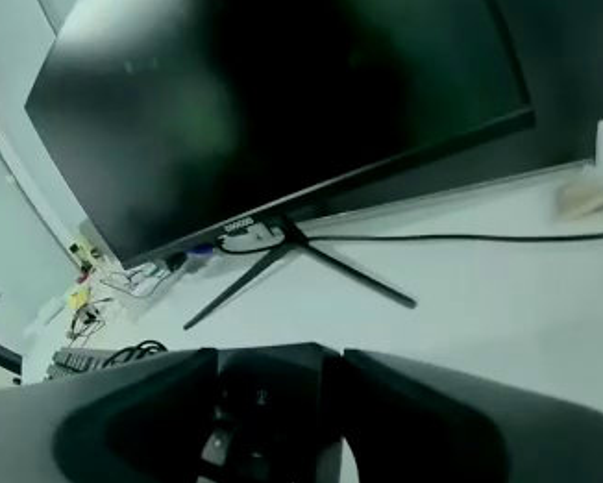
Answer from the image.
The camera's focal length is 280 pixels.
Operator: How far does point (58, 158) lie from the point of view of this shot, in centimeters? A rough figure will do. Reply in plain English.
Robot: That's 36 cm.
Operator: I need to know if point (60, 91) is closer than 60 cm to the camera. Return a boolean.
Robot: true
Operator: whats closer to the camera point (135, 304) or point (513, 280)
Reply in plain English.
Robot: That's point (513, 280).
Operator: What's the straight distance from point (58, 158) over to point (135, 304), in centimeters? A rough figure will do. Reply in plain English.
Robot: My estimate is 33 cm.
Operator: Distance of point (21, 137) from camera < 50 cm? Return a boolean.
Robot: false
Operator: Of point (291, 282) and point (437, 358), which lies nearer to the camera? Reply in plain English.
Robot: Point (437, 358) is closest.
